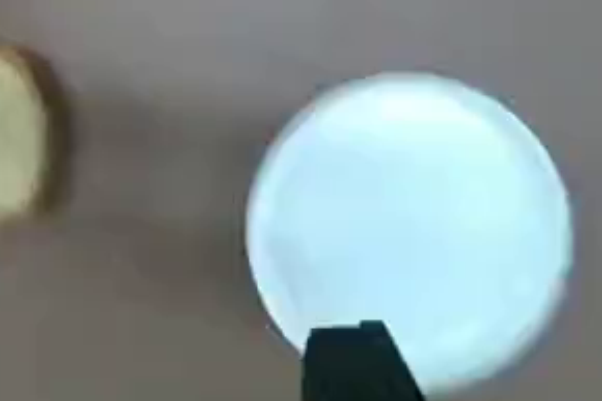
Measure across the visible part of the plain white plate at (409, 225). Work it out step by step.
Physical span ≈ 19.3 cm
Edges: (255, 173), (568, 279)
Span in pixels = sqrt((568 - 255)^2 + (279 - 173)^2) = 330 px
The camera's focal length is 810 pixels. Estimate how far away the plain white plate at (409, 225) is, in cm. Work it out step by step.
Distance = focal length * physical span / span in pixels = 810 * 19.3 / 330 = 47.4 cm
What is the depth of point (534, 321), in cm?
47.0
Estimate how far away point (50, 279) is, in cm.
50.2
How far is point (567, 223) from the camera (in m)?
0.46
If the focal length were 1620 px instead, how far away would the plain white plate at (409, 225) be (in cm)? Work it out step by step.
Distance = focal length * physical span / span in pixels = 1620 * 19.3 / 330 = 94.7 cm
